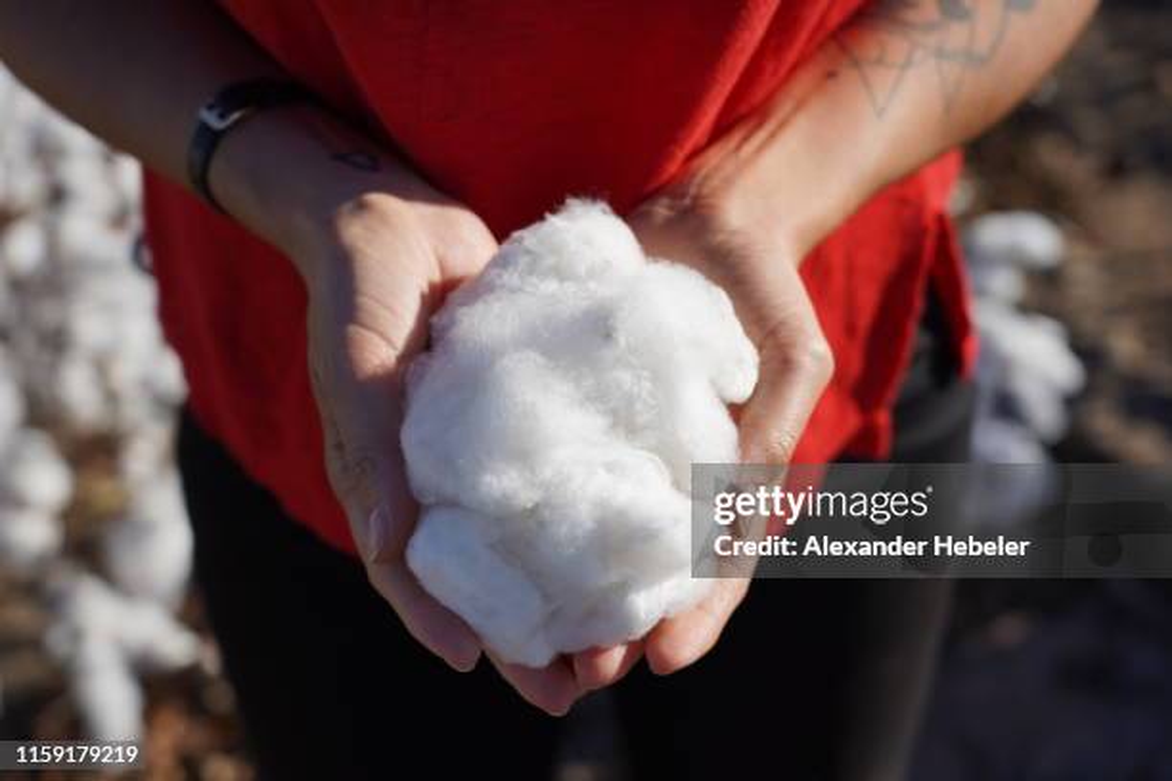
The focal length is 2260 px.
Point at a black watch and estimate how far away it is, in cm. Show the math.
Pixel: (230, 117)
Endpoints: (188, 167), (276, 79)
Apparent span = sqrt((276 - 188)^2 + (167 - 79)^2) = 124 px
Physical span ≈ 4.3 cm
Distance from the camera = focal length * physical span / apparent span = 2260 * 4.3 / 124 = 78.4 cm
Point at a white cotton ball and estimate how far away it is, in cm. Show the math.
Pixel: (571, 435)
Endpoints: (521, 661), (617, 221)
Apparent span = sqrt((617 - 521)^2 + (661 - 221)^2) = 450 px
Physical span ≈ 14.6 cm
Distance from the camera = focal length * physical span / apparent span = 2260 * 14.6 / 450 = 73.3 cm
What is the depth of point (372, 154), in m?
0.780
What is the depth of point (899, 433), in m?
0.864
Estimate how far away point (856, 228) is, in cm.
81.6
